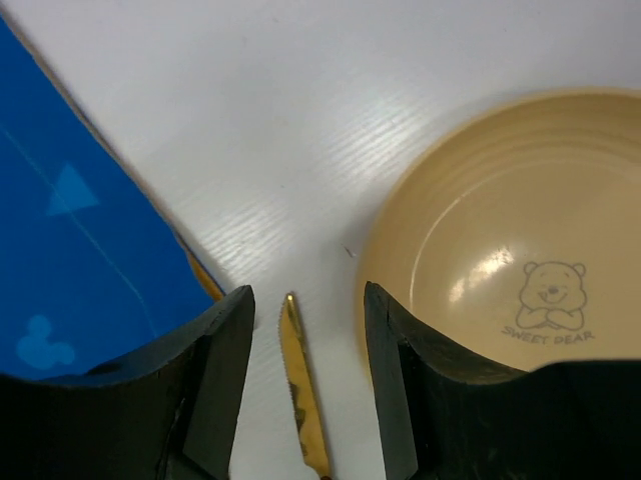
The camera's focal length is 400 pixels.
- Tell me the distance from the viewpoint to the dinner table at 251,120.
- approximately 21.5 centimetres
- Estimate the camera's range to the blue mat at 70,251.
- approximately 23.0 centimetres
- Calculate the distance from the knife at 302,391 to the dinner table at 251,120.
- approximately 15.5 centimetres
